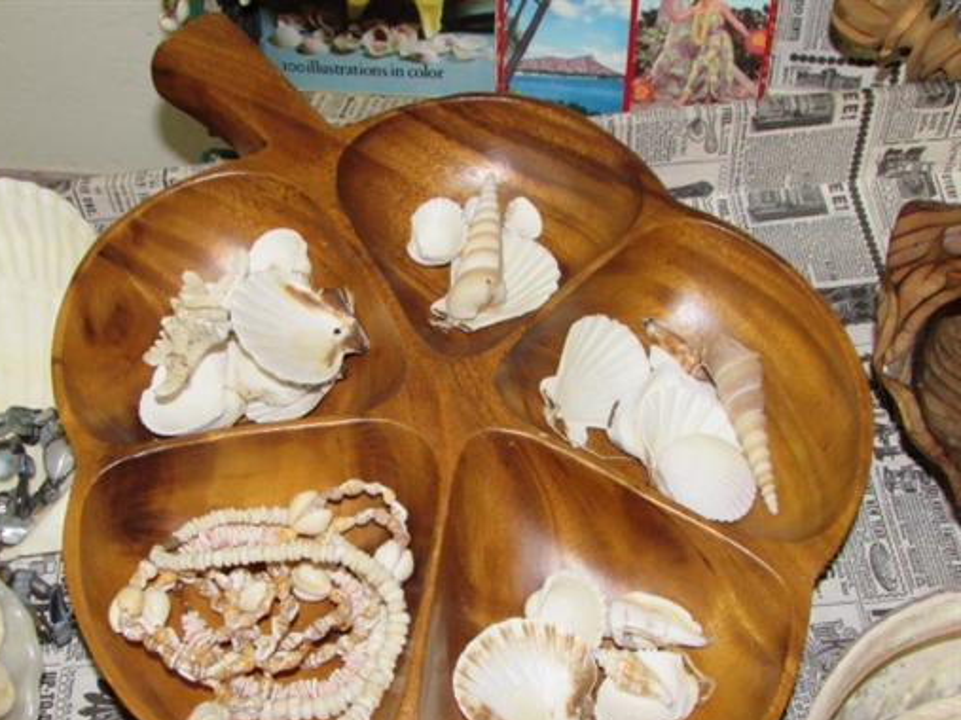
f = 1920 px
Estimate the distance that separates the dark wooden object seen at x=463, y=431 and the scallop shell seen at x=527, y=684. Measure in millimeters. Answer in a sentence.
Measured point to point, the dark wooden object seen at x=463, y=431 and the scallop shell seen at x=527, y=684 are 110 mm apart.
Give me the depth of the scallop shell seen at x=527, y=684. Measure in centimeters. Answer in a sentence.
The distance between the lens and the scallop shell seen at x=527, y=684 is 76.6 cm.
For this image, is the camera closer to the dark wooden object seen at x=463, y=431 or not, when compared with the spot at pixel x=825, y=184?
yep
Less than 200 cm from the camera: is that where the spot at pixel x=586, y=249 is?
yep
